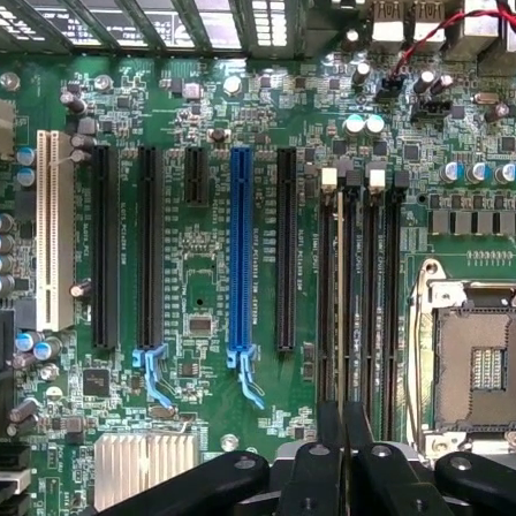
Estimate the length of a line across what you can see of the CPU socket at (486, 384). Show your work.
Real size ≈ 8.0 cm
Edge pixels: (486, 448), (488, 281)
Size in pixels = sqrt((488 - 486)^2 + (448 - 281)^2) = 167 px
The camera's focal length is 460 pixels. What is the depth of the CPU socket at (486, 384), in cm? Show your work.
Depth = focal length * real size / size in pixels = 460 * 8.0 / 167 = 22.0 cm
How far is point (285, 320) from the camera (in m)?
0.209
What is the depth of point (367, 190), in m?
0.211
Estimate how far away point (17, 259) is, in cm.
20.7
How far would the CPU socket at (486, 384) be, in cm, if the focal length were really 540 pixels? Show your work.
Depth = focal length * real size / size in pixels = 540 * 8.0 / 167 = 25.9 cm
